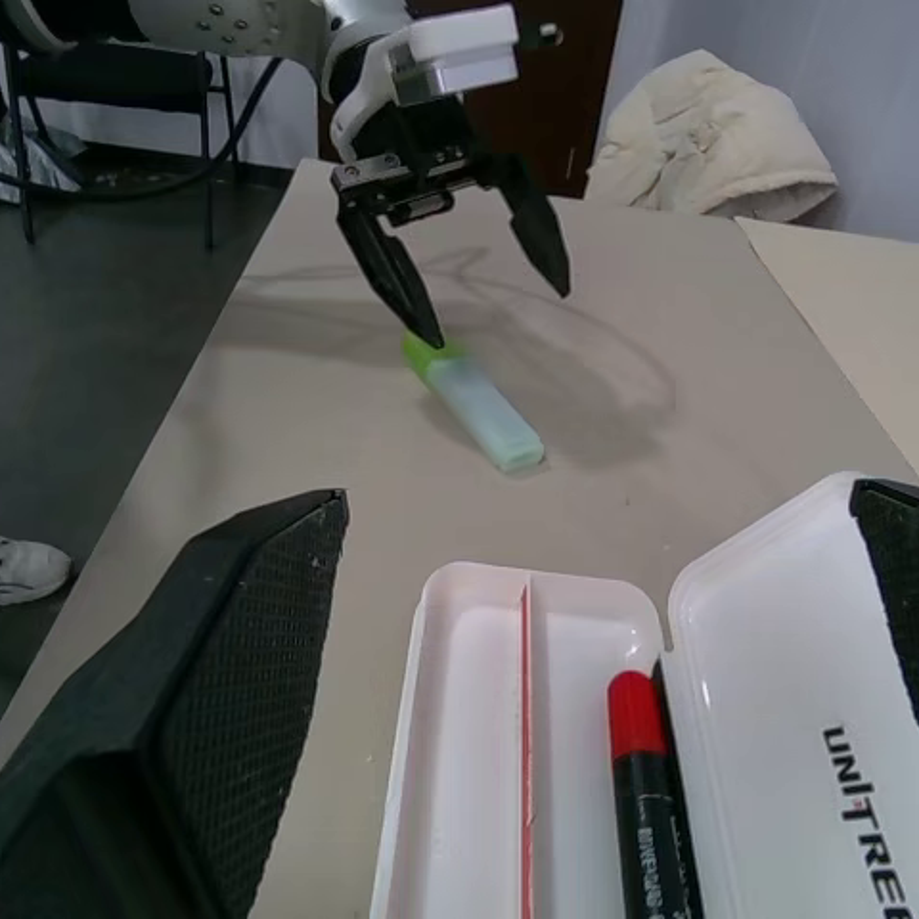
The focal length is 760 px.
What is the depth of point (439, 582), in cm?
29.1
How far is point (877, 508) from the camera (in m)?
0.098
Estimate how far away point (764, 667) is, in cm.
24.8
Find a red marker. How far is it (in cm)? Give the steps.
Pixel: (650, 837)
Edge pixels: (616, 800), (671, 793)
Apparent size = sqrt((671 - 616)^2 + (800 - 793)^2) = 55 px
Actual size ≈ 1.7 cm
Distance from the camera = focal length * actual size / apparent size = 760 * 1.7 / 55 = 23.5 cm
